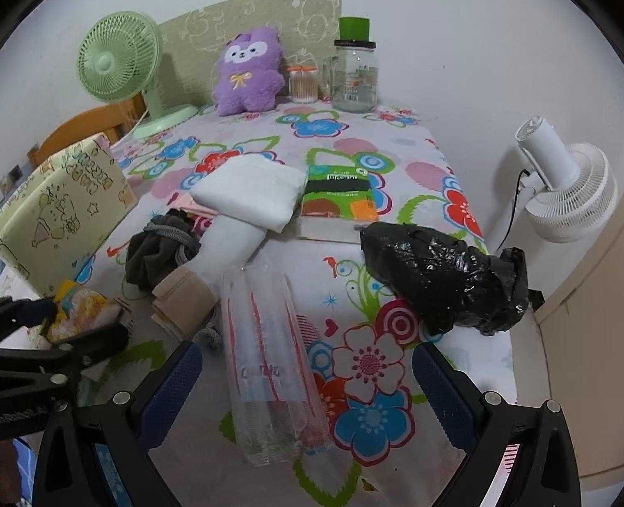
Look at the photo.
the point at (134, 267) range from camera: 14cm.
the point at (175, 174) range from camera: 27cm.
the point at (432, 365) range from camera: 9cm.
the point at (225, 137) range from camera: 34cm.
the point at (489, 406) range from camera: 5cm.
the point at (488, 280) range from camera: 10cm.
